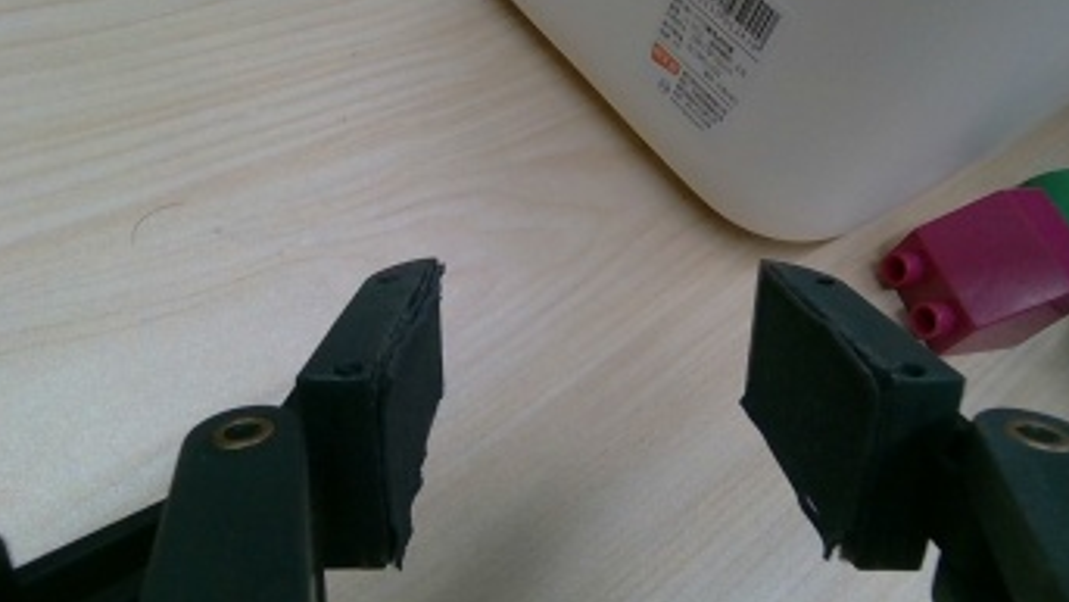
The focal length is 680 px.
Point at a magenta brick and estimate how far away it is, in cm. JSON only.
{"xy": [995, 272], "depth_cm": 16.5}
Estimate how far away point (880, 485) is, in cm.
7.3
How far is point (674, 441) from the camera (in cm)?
14.8
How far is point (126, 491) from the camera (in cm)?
12.2
